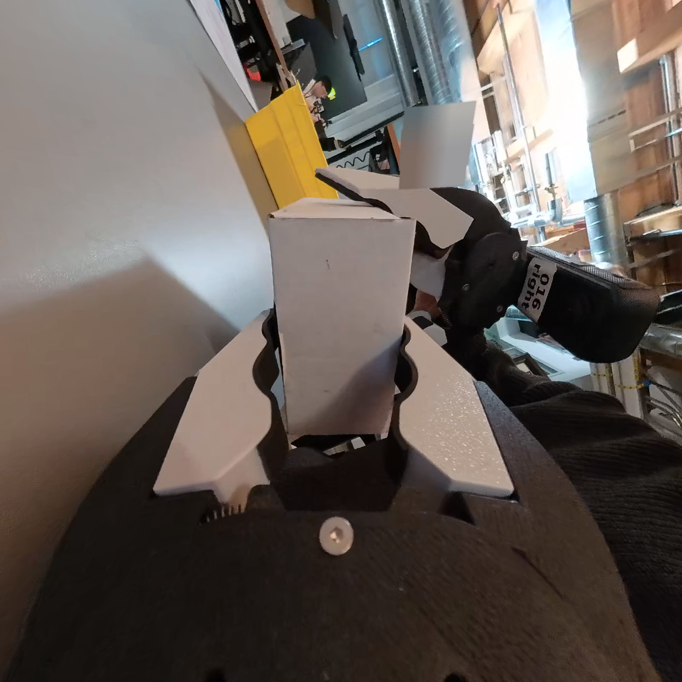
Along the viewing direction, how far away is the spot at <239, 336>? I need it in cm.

11.0

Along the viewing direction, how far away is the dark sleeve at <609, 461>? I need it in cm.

24.9

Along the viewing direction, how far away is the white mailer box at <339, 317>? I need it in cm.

11.4

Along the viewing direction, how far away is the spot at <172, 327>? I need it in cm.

15.2

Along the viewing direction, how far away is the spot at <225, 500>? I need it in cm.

6.2

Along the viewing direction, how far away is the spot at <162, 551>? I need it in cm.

5.1

